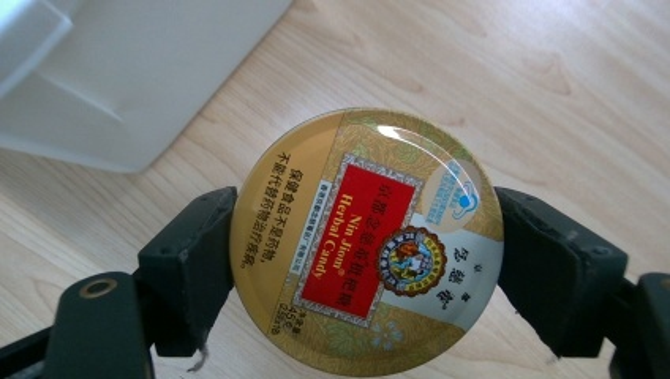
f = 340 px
1. How far is the spot at (564, 229) from where the picture was taken?
A: 0.14 m
B: 0.03 m
C: 0.02 m
D: 0.07 m
D: 0.07 m
2. How far is the spot at (609, 180) from where the picture was taken?
A: 0.07 m
B: 0.12 m
C: 0.22 m
C: 0.22 m
3. How far is the spot at (629, 183) from where the picture was taken?
A: 0.35 m
B: 0.22 m
B: 0.22 m
4. How far is the spot at (280, 281) from where the picture was taken?
A: 0.07 m
B: 0.01 m
C: 0.02 m
D: 0.04 m
A: 0.07 m
5. How far is the spot at (547, 333) from where the picture was taken?
A: 0.07 m
B: 0.04 m
C: 0.03 m
A: 0.07 m
6. How far is the spot at (179, 70) from where the picture was taken?
A: 0.33 m
B: 0.49 m
C: 0.22 m
D: 0.15 m
D: 0.15 m
7. distance from camera to the spot at (337, 215)?
A: 0.26 m
B: 0.14 m
C: 0.07 m
C: 0.07 m
